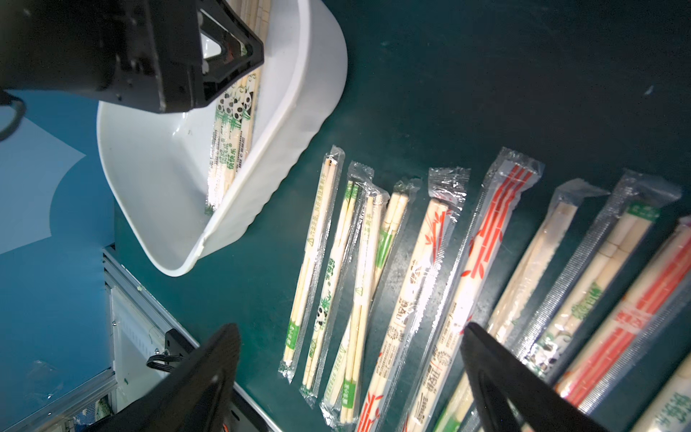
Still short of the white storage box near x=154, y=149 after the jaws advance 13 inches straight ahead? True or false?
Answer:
False.
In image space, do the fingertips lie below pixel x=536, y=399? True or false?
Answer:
False.
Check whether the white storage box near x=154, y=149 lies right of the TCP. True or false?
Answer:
False.
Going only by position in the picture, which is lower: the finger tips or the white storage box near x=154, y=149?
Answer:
The finger tips.
